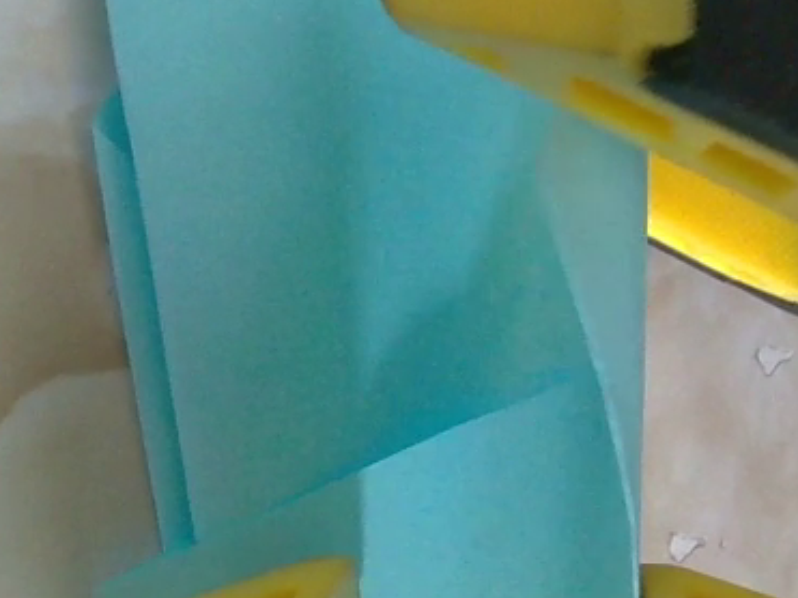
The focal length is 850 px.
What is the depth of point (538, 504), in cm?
9.8
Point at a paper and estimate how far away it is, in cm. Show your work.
Location: (379, 257)
Opposite edges: (121, 294), (641, 279)
Apparent size = sqrt((641 - 121)^2 + (294 - 279)^2) = 520 px
True size: about 5.9 cm
Distance from the camera = focal length * true size / apparent size = 850 * 5.9 / 520 = 9.6 cm
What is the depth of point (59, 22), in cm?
8.9
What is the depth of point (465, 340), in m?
0.10
